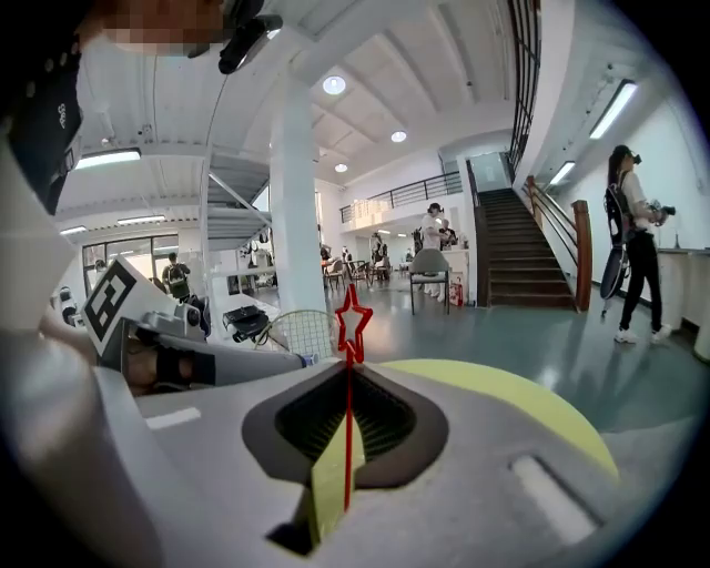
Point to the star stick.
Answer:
(353,321)

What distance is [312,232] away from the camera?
1.071 meters

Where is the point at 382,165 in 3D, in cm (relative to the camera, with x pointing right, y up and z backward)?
(121.7, 479.1, -619.5)

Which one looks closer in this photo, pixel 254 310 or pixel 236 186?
pixel 254 310

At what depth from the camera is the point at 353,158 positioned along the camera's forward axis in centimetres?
692.0

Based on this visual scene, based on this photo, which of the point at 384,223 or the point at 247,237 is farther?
the point at 384,223

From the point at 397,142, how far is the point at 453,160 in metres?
2.405

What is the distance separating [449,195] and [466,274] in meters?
4.379

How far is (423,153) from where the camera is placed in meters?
5.262

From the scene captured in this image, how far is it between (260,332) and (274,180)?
3.343 feet

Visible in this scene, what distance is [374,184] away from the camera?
267.61 inches

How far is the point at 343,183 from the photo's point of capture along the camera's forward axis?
745.1cm

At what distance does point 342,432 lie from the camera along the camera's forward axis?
0.792 ft

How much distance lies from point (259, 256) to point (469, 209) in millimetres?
6074

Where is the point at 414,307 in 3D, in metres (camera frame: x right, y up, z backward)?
(0.860, -0.392, -2.262)

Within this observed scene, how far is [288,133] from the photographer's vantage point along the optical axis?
893mm

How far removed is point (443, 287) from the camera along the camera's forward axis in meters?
2.278

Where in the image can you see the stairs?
(519,246)

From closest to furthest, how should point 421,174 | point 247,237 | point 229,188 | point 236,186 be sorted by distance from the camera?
point 229,188
point 236,186
point 247,237
point 421,174
